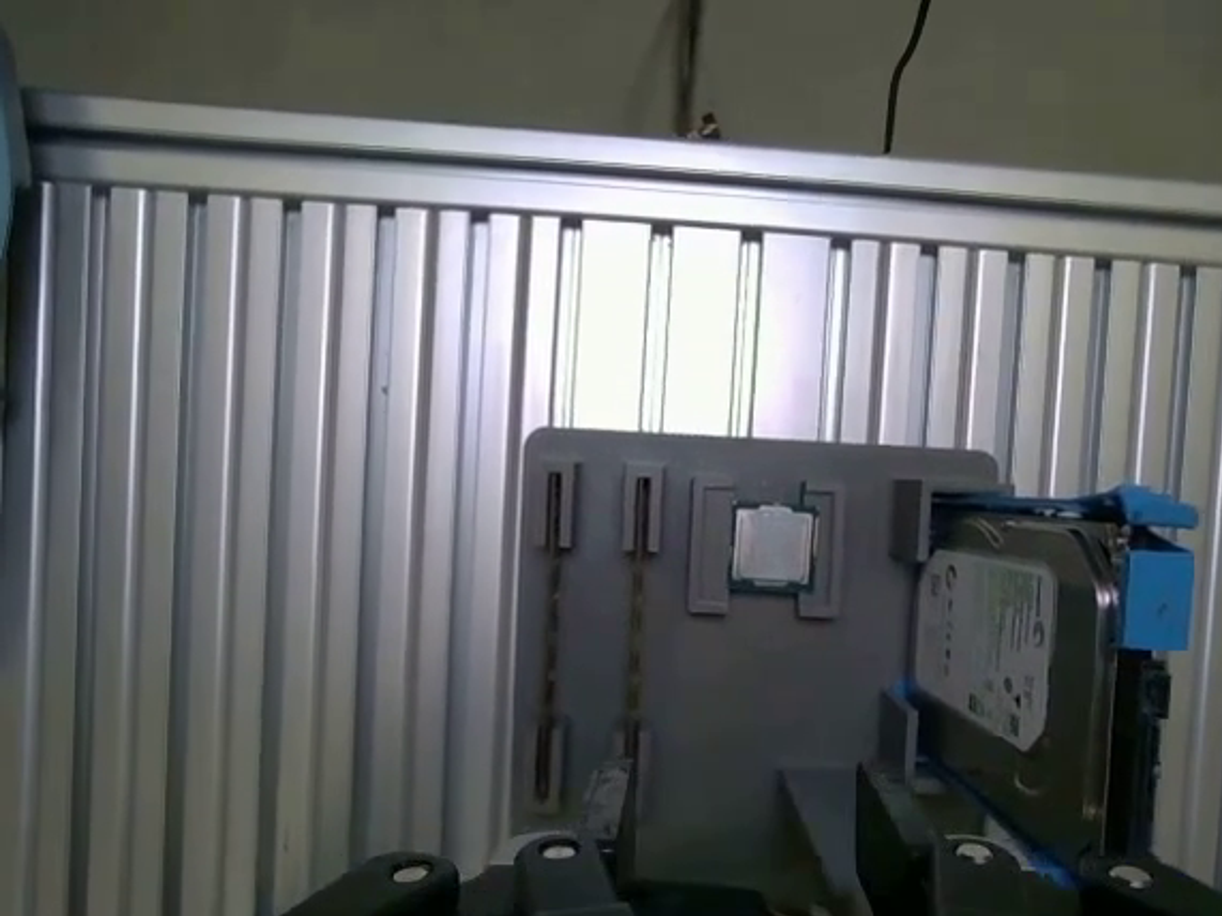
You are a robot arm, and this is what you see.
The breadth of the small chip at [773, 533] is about 3 cm.
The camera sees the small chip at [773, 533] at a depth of 35 cm.
